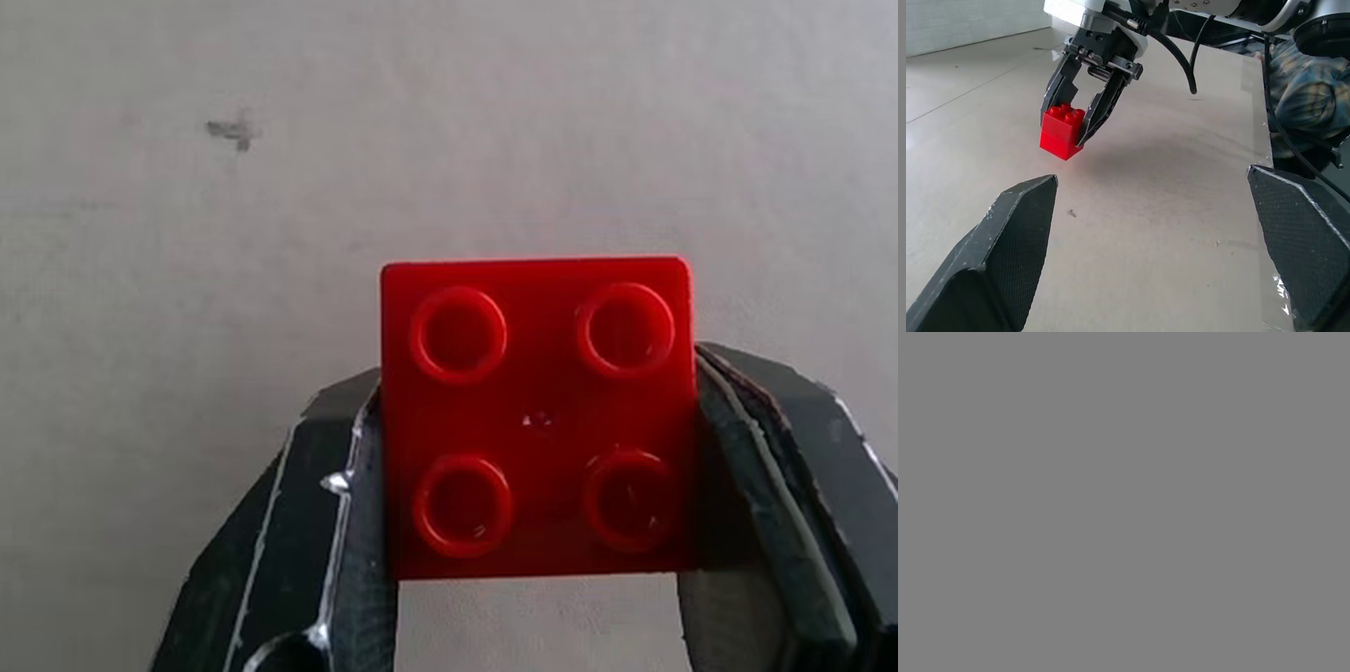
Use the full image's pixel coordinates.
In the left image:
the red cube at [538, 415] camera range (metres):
0.08
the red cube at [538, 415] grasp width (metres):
0.03
